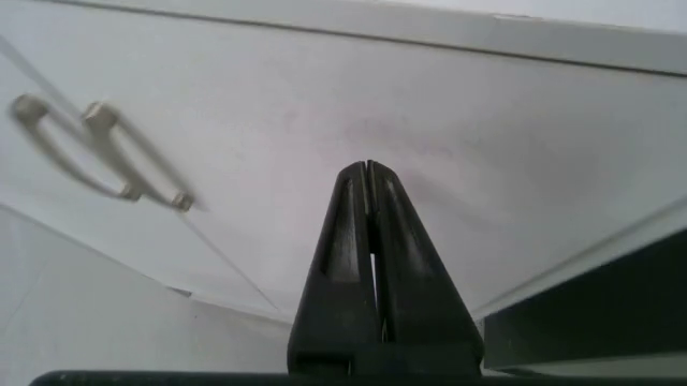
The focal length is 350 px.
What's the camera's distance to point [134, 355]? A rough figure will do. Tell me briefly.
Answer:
The camera sees point [134, 355] at a depth of 85 centimetres.
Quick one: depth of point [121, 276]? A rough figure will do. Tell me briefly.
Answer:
In camera coordinates, point [121, 276] has a depth of 91 centimetres.
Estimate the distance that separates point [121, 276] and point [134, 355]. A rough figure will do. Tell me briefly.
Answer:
As the crow flies, point [121, 276] to point [134, 355] is 20 centimetres.
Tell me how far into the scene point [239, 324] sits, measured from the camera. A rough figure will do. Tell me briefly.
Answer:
The depth of point [239, 324] is 88 centimetres.
